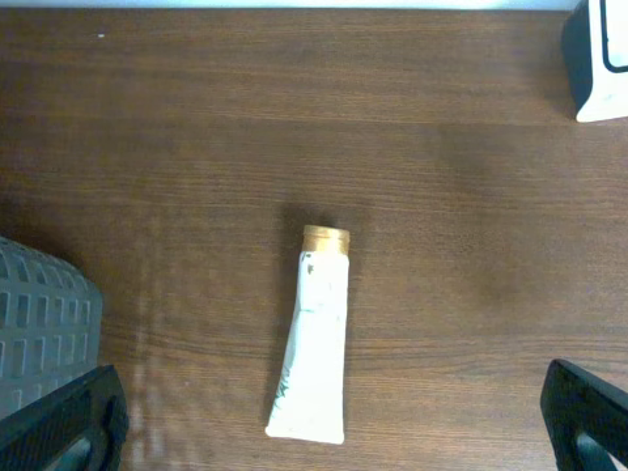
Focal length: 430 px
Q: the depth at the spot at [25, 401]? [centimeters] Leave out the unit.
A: 33.9
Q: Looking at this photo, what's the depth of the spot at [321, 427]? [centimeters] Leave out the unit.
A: 42.0
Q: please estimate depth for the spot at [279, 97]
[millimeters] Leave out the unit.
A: 503
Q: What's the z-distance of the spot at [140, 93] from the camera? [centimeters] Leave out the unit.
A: 52.0
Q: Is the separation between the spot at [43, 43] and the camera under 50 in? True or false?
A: True.
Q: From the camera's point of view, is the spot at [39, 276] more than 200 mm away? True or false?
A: True.
